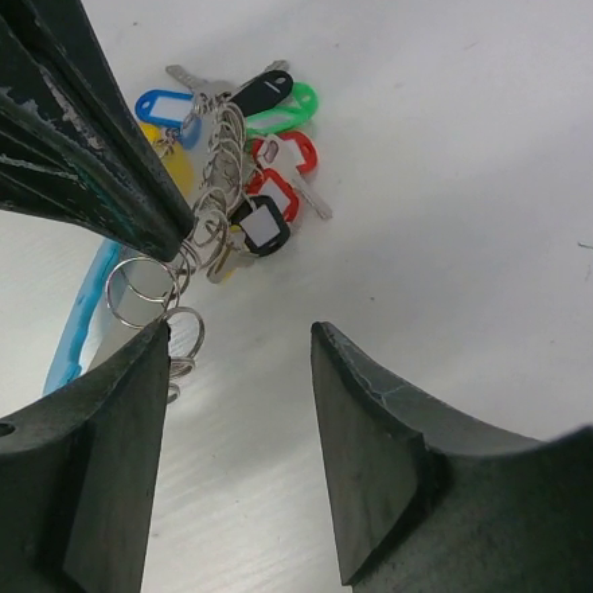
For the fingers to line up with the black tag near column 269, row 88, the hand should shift 14 millimetres right.
